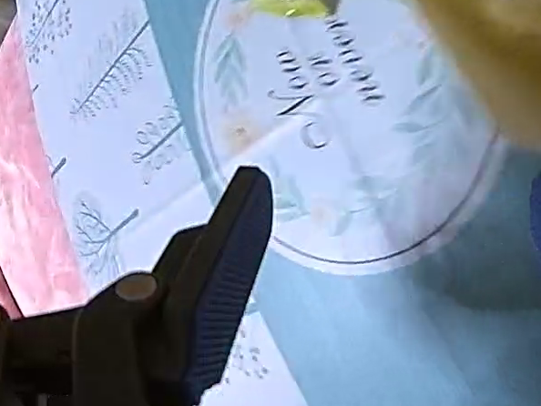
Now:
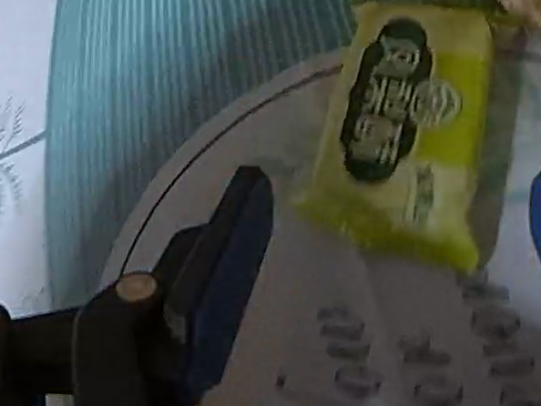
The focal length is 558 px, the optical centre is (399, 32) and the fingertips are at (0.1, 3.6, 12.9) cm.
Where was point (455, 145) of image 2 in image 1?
out of view
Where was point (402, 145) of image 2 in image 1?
out of view
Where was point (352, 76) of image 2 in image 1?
out of view
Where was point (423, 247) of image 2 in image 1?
[306, 10]
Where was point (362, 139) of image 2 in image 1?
out of view
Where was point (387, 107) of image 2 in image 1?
out of view
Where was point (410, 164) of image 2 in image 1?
out of view
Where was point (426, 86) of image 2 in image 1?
out of view
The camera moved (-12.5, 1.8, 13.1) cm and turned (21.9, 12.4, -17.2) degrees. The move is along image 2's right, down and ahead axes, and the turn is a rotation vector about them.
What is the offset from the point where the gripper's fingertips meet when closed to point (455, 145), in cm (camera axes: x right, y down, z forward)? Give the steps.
In image 1: out of view, so can't triangulate
Depth ≈ 13.0 cm
Right of the camera = (x - centre x) × depth / focal length = (455 - 399) × 13.0 / 558 = 1.3 cm
Down from the camera = (y - centre y) × depth / focal length = (145 - 32) × 13.0 / 558 = 2.6 cm
From the fingertips = (right, down, depth) - fingertips = (1.3, 2.6, 13.0) - (0.1, 3.6, 12.9) = (1.2, -1.0, 0.1) cm
Would the fingertips close on that exact spot? yes
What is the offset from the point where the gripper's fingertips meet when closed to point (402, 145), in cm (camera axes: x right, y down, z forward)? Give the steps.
In image 1: out of view, so can't triangulate
Depth ≈ 13.3 cm
Right of the camera = (x - centre x) × depth / focal length = (402 - 399) × 13.3 / 558 = 0.1 cm
Down from the camera = (y - centre y) × depth / focal length = (145 - 32) × 13.3 / 558 = 2.7 cm
From the fingertips = (right, down, depth) - fingertips = (0.1, 2.7, 13.3) - (0.1, 3.6, 12.9) = (0.0, -0.9, 0.4) cm
Would the fingertips close on that exact spot? maybe
